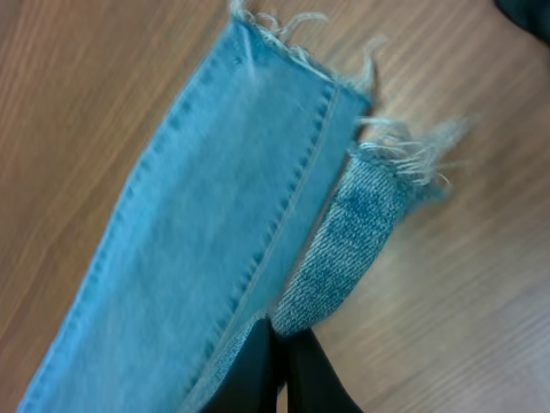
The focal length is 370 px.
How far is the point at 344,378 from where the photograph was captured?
27.4cm

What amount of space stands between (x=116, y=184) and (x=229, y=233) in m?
0.117

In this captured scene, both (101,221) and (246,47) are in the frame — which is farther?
(101,221)

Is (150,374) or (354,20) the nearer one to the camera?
(354,20)

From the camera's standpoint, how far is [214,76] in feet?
0.895

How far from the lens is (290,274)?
280 mm

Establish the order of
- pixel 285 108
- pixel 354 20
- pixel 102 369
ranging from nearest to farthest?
pixel 354 20, pixel 285 108, pixel 102 369

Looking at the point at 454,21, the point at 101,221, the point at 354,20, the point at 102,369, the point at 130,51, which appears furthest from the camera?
the point at 102,369

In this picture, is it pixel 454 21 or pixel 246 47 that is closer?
pixel 454 21

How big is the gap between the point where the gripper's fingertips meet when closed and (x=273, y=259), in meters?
0.185

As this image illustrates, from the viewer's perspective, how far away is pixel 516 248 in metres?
0.218

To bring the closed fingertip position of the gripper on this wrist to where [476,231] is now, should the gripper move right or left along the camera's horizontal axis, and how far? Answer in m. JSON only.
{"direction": "right", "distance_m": 0.122}

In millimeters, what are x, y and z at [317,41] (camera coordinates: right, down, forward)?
(28, -108, 242)

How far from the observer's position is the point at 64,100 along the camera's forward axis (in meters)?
0.332

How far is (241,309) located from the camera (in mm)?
298

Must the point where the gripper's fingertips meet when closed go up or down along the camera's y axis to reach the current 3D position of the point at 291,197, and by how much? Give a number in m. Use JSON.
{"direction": "up", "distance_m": 0.041}

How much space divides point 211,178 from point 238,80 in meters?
0.075

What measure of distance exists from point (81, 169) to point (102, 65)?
0.093m

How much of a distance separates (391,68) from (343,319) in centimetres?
17.3

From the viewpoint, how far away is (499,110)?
0.210 meters

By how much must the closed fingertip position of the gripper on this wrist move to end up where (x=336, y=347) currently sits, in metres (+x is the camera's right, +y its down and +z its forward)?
(0.044, 0.069, 0.178)

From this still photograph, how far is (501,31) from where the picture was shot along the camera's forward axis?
20.4cm

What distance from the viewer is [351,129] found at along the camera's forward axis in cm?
24.3

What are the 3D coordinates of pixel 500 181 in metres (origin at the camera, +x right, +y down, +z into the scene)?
(0.133, -0.015, 0.216)

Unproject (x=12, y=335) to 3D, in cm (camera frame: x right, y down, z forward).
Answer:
(-29.5, 14.4, 41.8)

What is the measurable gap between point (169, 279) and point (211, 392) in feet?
0.347

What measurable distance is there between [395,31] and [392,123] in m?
0.055
